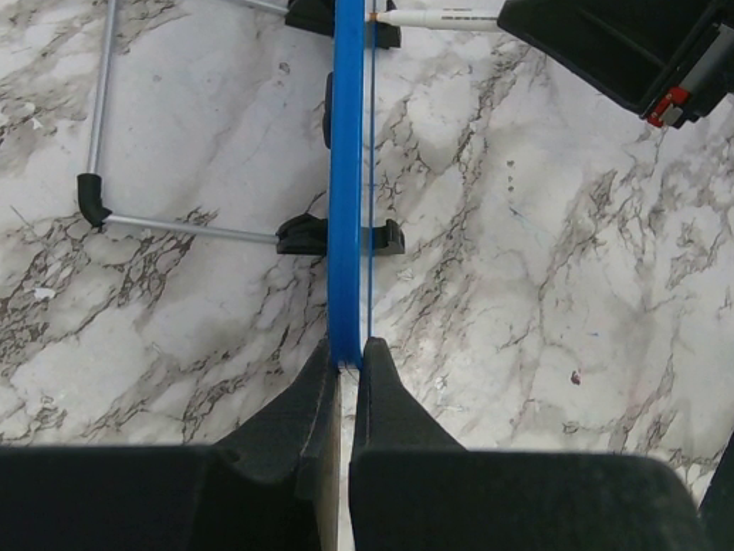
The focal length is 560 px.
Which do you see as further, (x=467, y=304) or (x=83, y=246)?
(x=467, y=304)

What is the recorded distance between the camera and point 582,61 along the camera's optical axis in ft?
0.851

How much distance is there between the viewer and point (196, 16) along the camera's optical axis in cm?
32.4

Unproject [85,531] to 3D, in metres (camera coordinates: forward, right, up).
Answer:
(0.032, -0.016, -0.015)

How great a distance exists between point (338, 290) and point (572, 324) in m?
0.318

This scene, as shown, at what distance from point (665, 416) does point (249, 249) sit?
0.317 metres

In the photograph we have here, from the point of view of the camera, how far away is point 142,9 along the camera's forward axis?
31.3cm

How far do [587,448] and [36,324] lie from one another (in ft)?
1.085

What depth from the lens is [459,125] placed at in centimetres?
38.0

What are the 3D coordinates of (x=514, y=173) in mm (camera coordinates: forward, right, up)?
(389, 104, 71)

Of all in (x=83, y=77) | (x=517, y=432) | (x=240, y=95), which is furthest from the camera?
(x=517, y=432)

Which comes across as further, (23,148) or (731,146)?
(731,146)

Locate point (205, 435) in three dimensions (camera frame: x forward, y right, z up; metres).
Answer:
(0.278, -0.081, -0.080)

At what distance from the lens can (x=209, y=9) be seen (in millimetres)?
329

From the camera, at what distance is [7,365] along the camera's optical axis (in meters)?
0.254

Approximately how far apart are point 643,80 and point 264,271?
8.23 inches

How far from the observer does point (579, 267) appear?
39.4 cm

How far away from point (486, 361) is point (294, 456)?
28.8 centimetres

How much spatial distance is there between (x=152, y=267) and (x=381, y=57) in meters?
0.200

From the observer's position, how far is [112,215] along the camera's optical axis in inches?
11.17

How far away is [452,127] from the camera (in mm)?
377

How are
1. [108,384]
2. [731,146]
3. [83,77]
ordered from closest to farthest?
[108,384], [83,77], [731,146]
